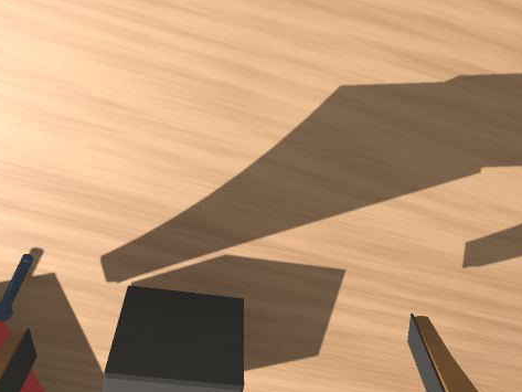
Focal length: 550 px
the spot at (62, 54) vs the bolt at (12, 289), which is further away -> bolt at (12, 289)
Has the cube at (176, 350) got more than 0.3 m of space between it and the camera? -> No
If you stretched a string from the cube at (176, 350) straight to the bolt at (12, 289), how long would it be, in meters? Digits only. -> 0.049
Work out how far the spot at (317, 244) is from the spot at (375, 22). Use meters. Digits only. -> 0.060
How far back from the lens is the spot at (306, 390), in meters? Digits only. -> 0.178
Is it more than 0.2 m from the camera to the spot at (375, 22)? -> No
